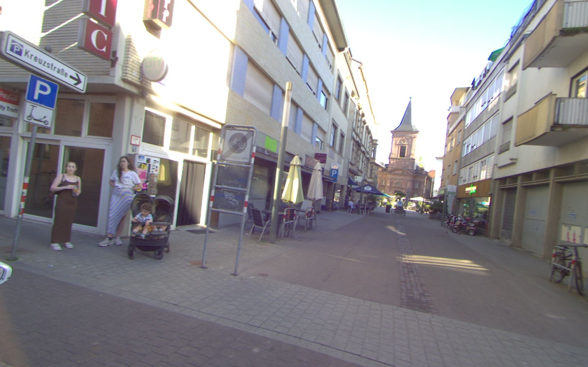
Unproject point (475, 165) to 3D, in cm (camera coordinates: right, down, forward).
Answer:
(1493, -212, 2502)

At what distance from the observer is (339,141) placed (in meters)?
27.7

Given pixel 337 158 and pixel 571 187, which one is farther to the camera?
pixel 337 158

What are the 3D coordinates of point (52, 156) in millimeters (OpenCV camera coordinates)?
(-16624, -2329, 20724)

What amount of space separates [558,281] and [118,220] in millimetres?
10398

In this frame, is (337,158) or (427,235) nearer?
(427,235)

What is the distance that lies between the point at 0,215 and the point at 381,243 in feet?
37.9

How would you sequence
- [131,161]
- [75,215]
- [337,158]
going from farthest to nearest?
1. [337,158]
2. [131,161]
3. [75,215]

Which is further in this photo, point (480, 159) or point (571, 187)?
point (480, 159)

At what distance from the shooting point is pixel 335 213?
26456mm

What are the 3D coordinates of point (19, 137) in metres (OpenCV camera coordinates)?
(-6.81, -1.28, 7.47)

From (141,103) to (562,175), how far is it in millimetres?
15308

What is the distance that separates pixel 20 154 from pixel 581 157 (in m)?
17.0

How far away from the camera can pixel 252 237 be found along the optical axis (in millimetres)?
9183

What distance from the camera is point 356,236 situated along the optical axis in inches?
499

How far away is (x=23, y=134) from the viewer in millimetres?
7558

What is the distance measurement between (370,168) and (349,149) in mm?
28939

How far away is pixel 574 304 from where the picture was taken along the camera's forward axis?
20.2 ft

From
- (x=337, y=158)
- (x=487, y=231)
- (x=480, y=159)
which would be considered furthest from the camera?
(x=337, y=158)

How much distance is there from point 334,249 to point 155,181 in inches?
206

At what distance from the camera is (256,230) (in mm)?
10701

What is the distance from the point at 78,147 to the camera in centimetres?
701

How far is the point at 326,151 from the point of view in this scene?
2274 cm
